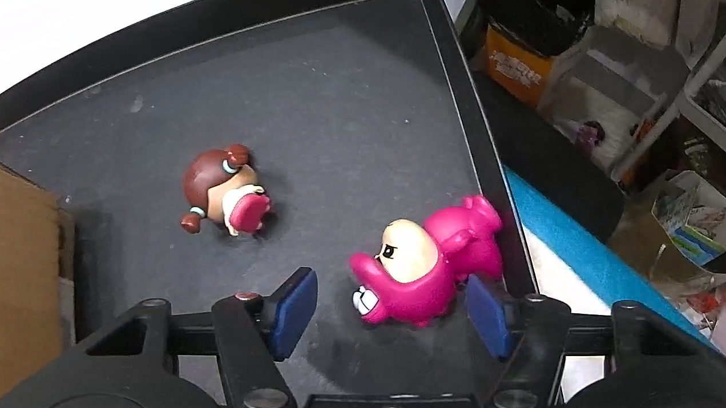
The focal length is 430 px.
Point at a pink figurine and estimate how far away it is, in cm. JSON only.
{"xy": [426, 270], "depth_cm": 15.0}
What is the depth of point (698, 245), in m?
0.398
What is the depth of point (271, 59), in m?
0.230
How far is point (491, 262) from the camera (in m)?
0.166
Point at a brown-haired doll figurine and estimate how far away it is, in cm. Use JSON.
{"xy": [226, 193], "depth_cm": 17.7}
